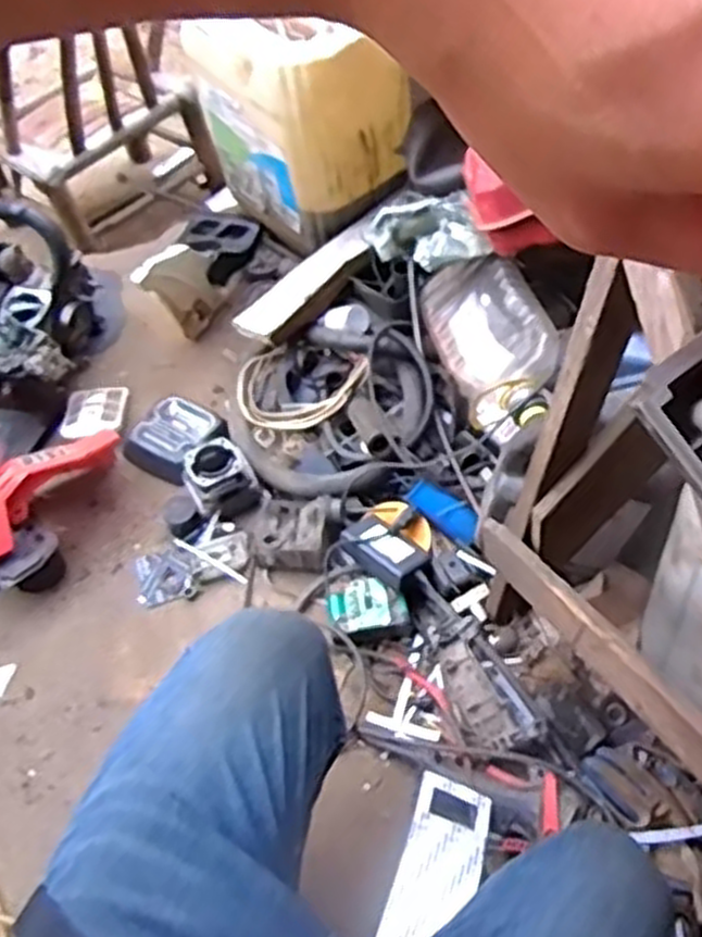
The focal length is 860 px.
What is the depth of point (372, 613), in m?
1.046
